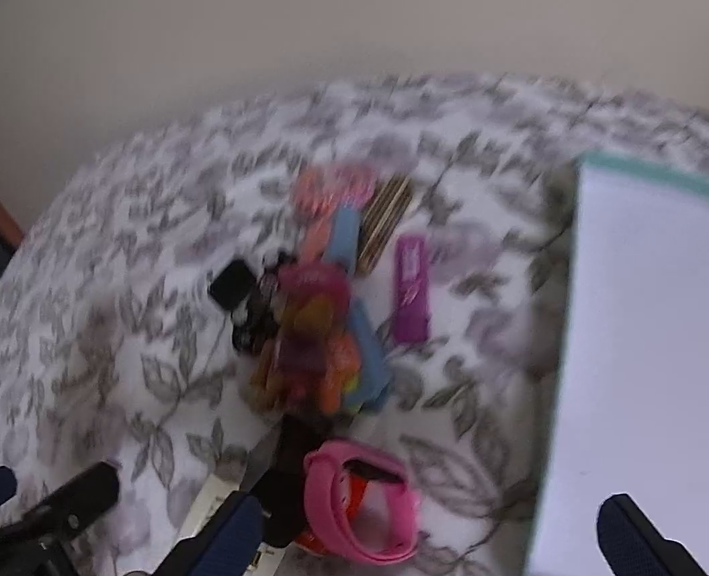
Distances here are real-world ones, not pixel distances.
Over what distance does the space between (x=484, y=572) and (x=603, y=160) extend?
0.927ft

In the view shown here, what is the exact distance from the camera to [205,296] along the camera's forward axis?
31.6 cm

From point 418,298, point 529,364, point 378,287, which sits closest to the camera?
point 529,364

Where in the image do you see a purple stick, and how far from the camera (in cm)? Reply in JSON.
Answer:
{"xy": [411, 288], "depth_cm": 24.8}

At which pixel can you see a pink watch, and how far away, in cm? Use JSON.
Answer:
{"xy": [362, 503], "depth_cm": 18.7}

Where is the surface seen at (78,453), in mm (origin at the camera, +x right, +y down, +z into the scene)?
(-233, 115, 264)

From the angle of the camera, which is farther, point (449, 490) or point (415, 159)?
point (415, 159)

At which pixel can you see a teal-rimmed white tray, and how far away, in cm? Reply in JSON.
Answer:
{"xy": [687, 372], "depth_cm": 17.1}

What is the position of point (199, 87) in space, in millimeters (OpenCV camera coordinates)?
(-259, -335, 586)

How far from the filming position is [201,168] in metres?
0.461

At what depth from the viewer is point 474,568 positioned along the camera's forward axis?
152 mm

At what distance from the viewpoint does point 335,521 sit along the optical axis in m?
0.138

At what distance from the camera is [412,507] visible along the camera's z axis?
6.67 inches

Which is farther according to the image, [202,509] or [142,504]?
[142,504]

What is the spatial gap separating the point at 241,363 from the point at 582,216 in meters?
0.254

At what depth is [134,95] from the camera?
630 mm

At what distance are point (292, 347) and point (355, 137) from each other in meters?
0.261

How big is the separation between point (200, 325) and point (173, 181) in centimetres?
26.0

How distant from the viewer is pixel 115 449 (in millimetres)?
254

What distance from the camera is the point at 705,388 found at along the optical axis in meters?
0.162
